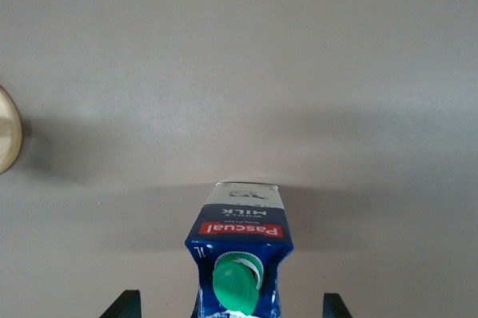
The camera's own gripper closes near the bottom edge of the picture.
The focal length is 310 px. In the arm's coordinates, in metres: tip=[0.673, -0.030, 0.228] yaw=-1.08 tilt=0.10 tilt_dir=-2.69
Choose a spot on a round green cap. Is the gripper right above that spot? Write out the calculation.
Round green cap: at (234, 281)
Going straight down, the gripper lands at: (234, 291)
Gap right in the picture ≈ 0.000 m
Gap up in the picture ≈ 0.006 m
Picture right, in the arm's axes = (cos(yaw), sin(yaw)) = (cos(-1.08), sin(-1.08)) = (0.471, -0.882)
Picture up, in the arm's axes = (-sin(yaw), cos(yaw)) = (0.882, 0.471)
Move = gap right × picture right + gap up × picture up = 0.000 × (0.471, -0.882) + 0.006 × (0.882, 0.471) = (0.005, 0.003) m
Goal = tip + move = (0.673, -0.030) + (0.005, 0.003) = (0.678, -0.027) m
Distance to move = √(0.005² + 0.003²) = 0.006 m
Lined up (within 0.02 m)? 0.006 < 0.02, so yes
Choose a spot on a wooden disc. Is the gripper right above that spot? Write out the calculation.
Wooden disc: at (6, 121)
Going straight down, the gripper lands at: (234, 291)
Gap right in the picture ≈ -0.274 m
Gap up in the picture ≈ 0.111 m
Picture right, in the arm's axes = (cos(yaw), sin(yaw)) = (cos(-1.08), sin(-1.08)) = (0.471, -0.882)
Picture up, in the arm's axes = (-sin(yaw), cos(yaw)) = (0.882, 0.471)
Move = gap right × picture right + gap up × picture up = -0.274 × (0.471, -0.882) + 0.111 × (0.882, 0.471) = (-0.031, 0.294) m
Goal = tip + move = (0.673, -0.030) + (-0.031, 0.294) = (0.642, 0.264) m
Distance to move = √((-0.031)² + 0.294²) = 0.296 m
Lined up (within 0.02 m)? 0.296 ≥ 0.02, so no
